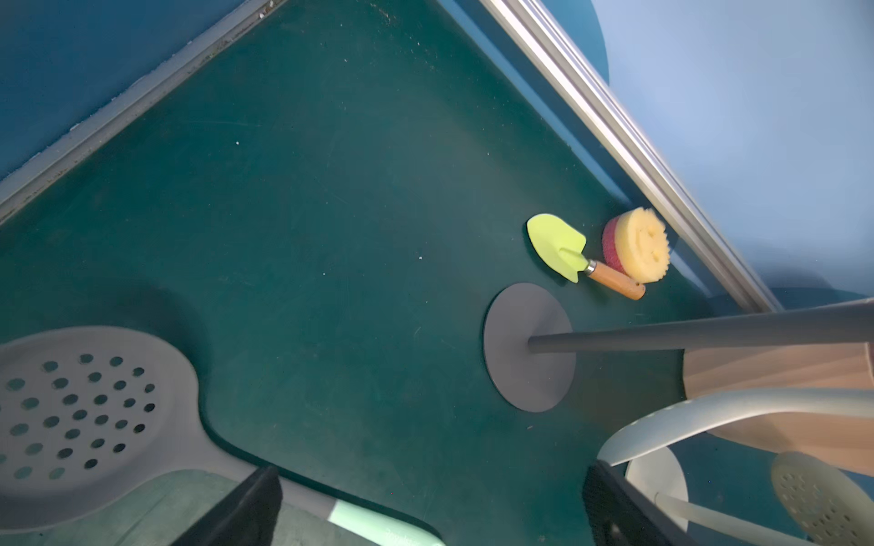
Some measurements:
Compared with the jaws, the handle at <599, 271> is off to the right.
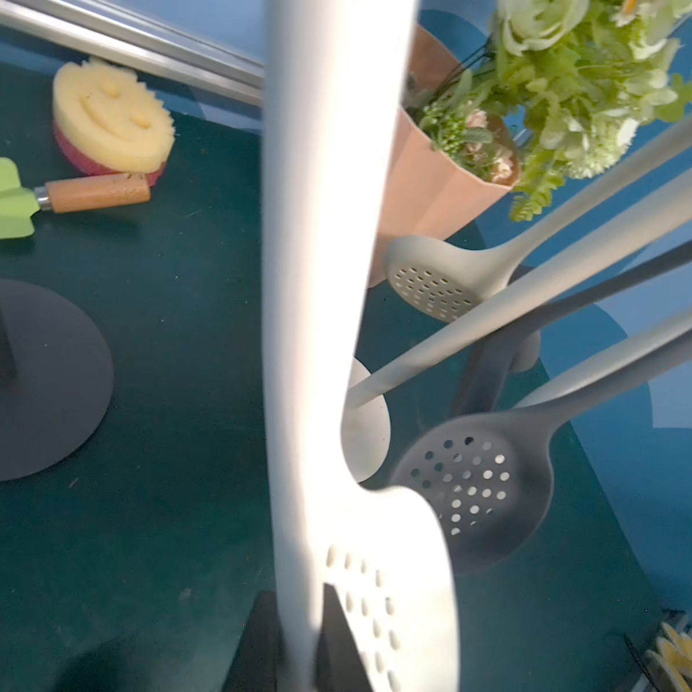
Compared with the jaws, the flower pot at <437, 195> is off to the right.
